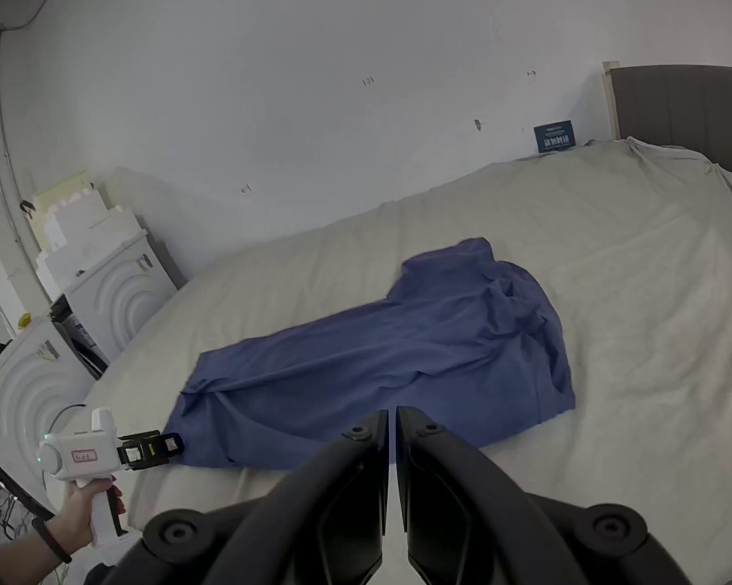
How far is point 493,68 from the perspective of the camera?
2.666 feet

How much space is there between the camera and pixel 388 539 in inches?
8.03

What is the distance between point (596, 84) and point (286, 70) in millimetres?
1239

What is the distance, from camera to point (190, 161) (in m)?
1.12

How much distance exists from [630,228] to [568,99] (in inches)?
33.15

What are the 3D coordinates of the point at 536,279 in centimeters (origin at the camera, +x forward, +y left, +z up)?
(39.3, -25.4, 1.8)

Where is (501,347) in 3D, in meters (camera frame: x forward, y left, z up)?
(0.320, -0.158, -0.066)

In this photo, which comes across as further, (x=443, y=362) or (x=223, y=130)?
(x=223, y=130)

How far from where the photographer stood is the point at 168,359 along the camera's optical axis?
0.65 metres

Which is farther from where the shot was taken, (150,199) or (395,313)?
(150,199)

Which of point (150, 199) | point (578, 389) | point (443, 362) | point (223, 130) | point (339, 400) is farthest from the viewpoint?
point (150, 199)

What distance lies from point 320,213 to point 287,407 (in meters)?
0.96

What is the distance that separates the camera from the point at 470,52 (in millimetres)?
795

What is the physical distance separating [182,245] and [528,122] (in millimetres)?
1712

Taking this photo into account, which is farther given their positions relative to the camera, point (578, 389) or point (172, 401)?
point (172, 401)

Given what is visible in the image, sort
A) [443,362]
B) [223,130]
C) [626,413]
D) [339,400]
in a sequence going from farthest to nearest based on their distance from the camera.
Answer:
[223,130] → [339,400] → [443,362] → [626,413]

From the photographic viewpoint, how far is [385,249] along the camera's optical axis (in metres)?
0.69

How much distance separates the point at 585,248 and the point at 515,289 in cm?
16.5

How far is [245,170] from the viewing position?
1136 millimetres

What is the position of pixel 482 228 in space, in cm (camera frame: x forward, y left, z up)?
(58.7, -24.6, 13.7)

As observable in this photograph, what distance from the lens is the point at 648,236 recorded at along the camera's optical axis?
1.106ft

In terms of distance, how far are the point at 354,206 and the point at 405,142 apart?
1.076 feet

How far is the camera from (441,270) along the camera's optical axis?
47.8cm
